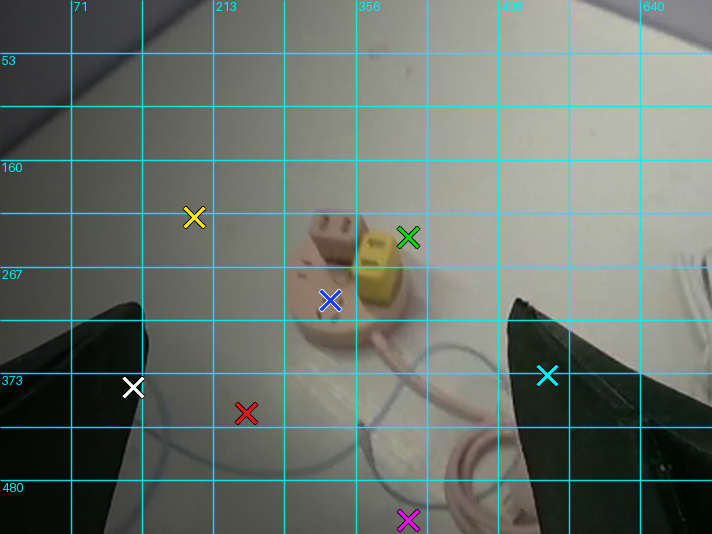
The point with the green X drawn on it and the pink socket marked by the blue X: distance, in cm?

9.7 centimetres

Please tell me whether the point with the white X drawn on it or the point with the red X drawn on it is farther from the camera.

The point with the red X drawn on it

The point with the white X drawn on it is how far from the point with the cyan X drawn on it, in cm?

8.2 centimetres

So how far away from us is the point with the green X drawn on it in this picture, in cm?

61.3 centimetres

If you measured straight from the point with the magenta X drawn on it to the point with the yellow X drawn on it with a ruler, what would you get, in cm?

34.2 centimetres

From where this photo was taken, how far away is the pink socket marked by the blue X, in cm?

56.2 centimetres

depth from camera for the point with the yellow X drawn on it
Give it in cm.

67.1 centimetres

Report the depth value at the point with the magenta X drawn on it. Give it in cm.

49.4 centimetres

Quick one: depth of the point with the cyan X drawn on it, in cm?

11.7 centimetres

